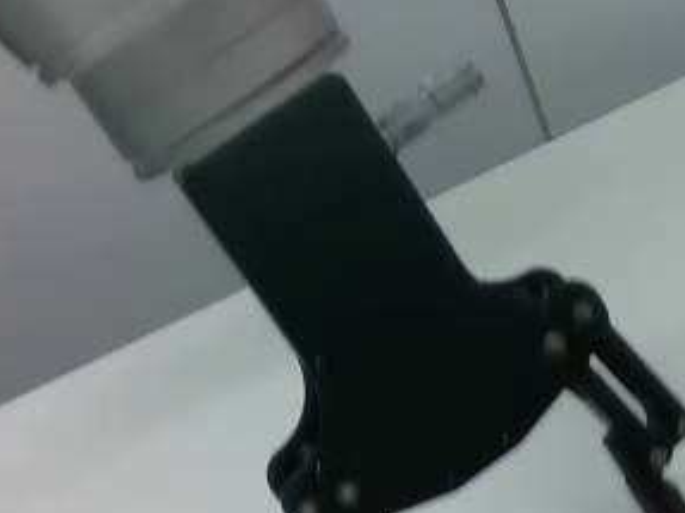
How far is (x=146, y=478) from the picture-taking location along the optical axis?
0.58 metres

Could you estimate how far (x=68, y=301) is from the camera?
2.733 feet

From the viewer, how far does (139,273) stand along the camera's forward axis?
82.8 centimetres

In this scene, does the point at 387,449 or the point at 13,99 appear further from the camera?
the point at 13,99

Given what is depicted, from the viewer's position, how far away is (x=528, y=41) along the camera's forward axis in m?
0.79

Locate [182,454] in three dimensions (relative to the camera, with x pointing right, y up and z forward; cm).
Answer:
(-6.5, -8.0, 59.0)

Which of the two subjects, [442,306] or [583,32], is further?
[583,32]

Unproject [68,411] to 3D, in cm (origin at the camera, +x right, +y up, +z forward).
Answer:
(-12.4, -7.1, 66.7)

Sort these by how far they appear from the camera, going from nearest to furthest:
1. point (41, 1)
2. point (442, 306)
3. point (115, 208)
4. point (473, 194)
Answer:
1. point (41, 1)
2. point (442, 306)
3. point (473, 194)
4. point (115, 208)

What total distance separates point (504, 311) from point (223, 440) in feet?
0.90

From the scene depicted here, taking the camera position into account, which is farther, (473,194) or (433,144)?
(433,144)

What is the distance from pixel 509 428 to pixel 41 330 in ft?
1.77

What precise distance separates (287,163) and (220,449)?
0.943ft

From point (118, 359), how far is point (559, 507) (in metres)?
0.29

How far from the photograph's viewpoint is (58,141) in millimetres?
792

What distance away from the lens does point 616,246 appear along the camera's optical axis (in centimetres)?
59.5

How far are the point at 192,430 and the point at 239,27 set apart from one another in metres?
0.33

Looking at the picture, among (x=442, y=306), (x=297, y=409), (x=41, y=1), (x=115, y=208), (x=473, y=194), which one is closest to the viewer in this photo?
(x=41, y=1)

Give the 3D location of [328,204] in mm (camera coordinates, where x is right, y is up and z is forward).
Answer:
(-3, 11, 316)

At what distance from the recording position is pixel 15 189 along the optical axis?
802 mm

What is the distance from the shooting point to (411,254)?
32.3 centimetres

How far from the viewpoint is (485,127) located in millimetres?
810
